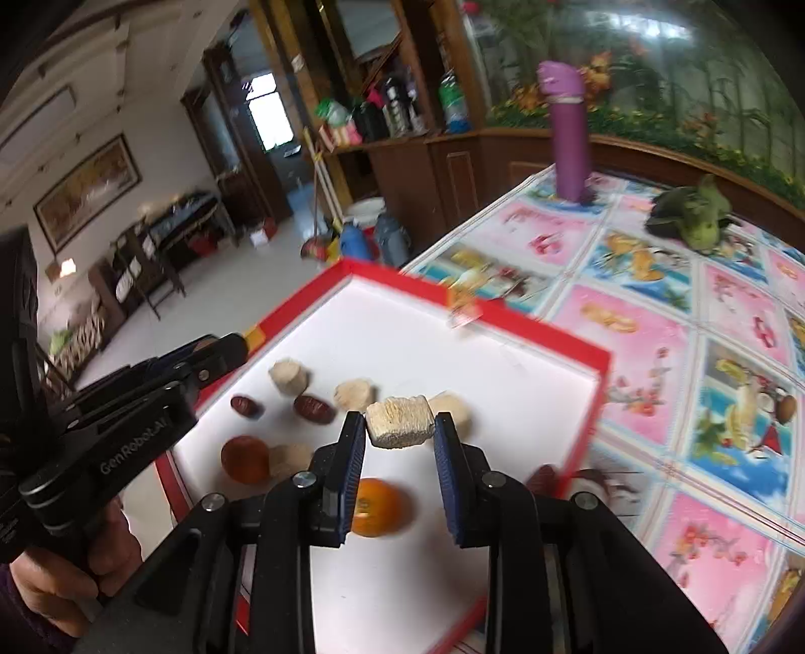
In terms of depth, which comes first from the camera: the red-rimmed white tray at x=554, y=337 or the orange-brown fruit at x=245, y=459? orange-brown fruit
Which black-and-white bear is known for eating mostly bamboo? The giant panda
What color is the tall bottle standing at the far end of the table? The tall bottle is purple.
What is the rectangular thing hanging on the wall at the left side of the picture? It is a framed picture.
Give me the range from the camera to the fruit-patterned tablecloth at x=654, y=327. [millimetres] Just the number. 197
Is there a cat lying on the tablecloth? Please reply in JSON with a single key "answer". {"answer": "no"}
